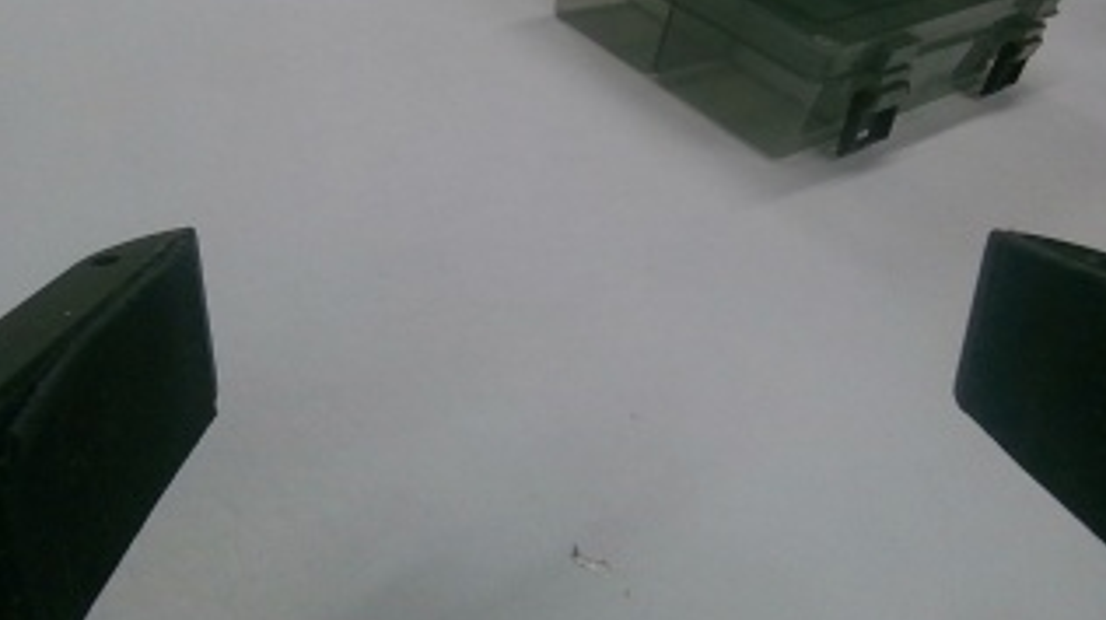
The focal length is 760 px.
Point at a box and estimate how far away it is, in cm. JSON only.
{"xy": [813, 8], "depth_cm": 27.2}
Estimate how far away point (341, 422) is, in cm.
15.9
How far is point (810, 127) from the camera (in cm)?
26.1
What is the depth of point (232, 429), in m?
0.153
